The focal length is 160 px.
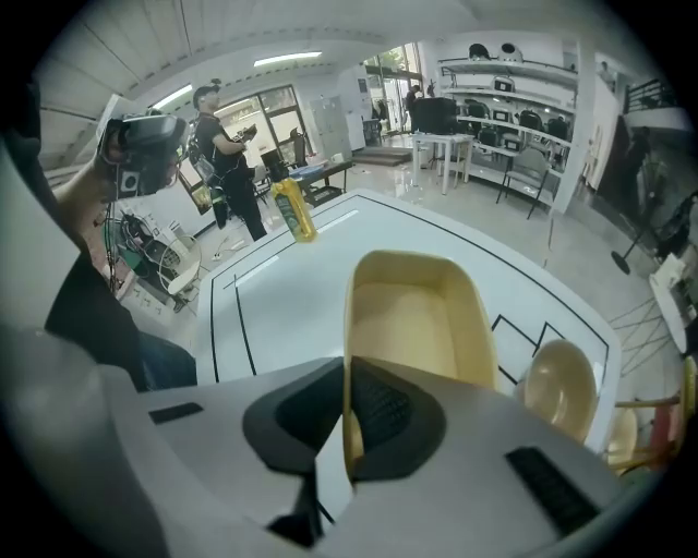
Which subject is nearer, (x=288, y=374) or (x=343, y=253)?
(x=288, y=374)

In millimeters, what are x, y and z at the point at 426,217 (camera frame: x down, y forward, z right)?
(-130, 345, 183)

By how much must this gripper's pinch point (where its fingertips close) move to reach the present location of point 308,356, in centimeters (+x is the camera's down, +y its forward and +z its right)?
(6.0, 10.0, -4.6)

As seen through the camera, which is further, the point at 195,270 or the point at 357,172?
the point at 357,172

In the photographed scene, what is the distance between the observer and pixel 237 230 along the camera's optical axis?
2.712m

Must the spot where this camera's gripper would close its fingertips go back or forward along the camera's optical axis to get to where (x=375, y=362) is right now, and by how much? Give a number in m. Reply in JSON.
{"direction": "back", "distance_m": 0.037}

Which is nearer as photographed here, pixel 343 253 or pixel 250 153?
pixel 343 253

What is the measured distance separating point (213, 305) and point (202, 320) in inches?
1.69

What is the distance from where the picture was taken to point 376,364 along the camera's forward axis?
0.068 meters

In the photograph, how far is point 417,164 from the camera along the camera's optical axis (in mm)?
2054

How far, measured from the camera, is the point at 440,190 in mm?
2074

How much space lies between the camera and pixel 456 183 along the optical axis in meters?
2.039

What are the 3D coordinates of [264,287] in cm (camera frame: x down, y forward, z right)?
(2.7, 31.5, -17.0)

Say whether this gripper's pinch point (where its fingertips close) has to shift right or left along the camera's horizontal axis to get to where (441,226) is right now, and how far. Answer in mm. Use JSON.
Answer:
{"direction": "right", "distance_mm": 207}

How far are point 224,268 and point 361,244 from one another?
1.264 ft

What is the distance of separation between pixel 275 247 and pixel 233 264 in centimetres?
13.3

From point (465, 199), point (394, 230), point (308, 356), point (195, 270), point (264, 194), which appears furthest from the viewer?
point (264, 194)

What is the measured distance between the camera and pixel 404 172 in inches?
109.83

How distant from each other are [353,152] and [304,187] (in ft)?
12.832

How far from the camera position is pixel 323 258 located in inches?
13.05

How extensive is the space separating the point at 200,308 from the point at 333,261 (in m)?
0.348

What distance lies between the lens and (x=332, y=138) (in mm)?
3562

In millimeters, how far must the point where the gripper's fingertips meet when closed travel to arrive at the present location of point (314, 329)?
136

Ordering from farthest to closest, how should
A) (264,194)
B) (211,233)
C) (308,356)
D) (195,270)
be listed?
(264,194) > (211,233) > (195,270) > (308,356)

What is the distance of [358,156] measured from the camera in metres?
3.949

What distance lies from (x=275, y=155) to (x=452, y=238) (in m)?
0.370

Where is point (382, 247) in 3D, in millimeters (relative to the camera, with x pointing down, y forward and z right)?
(-51, 316, 69)
